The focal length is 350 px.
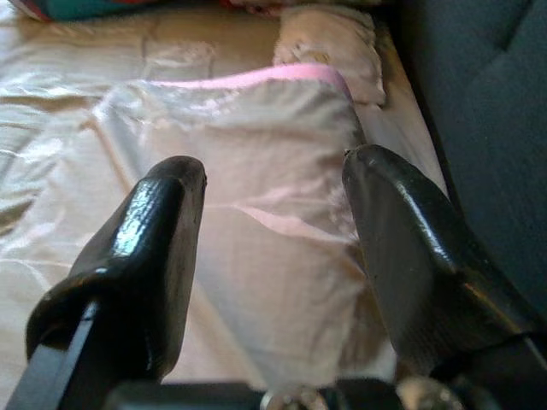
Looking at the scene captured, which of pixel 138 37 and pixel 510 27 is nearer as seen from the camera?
pixel 510 27

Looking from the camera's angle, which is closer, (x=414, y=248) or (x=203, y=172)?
(x=414, y=248)

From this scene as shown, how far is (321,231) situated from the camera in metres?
0.278

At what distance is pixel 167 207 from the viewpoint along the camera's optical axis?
2.60 inches

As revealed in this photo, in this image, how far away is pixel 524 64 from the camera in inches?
12.15

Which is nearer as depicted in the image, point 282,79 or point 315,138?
point 315,138

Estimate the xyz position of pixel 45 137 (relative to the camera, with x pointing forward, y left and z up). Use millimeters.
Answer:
(569, 375, 110)

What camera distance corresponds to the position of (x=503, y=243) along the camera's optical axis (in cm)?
33.2

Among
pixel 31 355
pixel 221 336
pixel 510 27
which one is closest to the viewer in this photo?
pixel 31 355

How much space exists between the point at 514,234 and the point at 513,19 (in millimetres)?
207

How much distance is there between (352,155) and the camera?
95 millimetres

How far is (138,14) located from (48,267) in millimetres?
728

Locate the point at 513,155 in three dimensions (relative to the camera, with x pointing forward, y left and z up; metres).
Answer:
(0.320, -0.225, 0.044)

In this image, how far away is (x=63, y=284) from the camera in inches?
2.28

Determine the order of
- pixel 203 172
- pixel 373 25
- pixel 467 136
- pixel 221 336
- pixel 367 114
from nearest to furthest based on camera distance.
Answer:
pixel 203 172
pixel 221 336
pixel 467 136
pixel 367 114
pixel 373 25

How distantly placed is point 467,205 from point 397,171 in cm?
38.9

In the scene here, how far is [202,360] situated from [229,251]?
0.268ft

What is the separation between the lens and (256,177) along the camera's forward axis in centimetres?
32.2

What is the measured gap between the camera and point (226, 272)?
26.1cm

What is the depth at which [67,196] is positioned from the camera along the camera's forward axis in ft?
1.144

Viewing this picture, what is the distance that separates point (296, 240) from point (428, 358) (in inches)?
8.14

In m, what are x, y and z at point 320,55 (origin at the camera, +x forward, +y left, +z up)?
(0.571, -0.080, 0.245)

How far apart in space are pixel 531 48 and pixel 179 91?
37.6 cm
